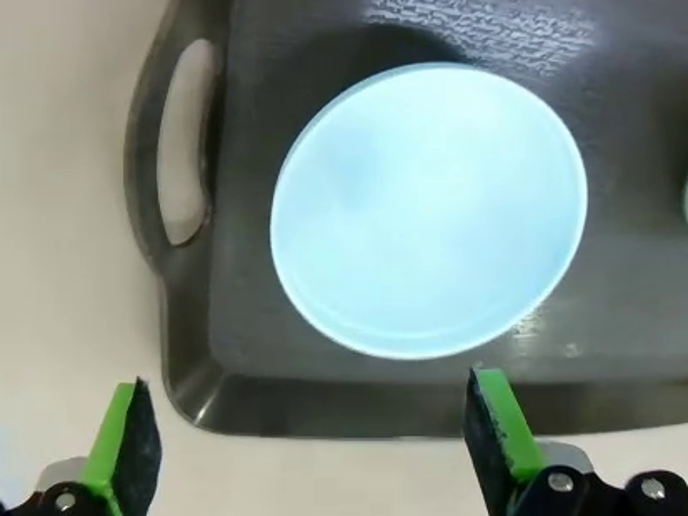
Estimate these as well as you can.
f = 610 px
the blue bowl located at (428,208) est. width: 11.4 cm
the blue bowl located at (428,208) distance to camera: 25.3 cm
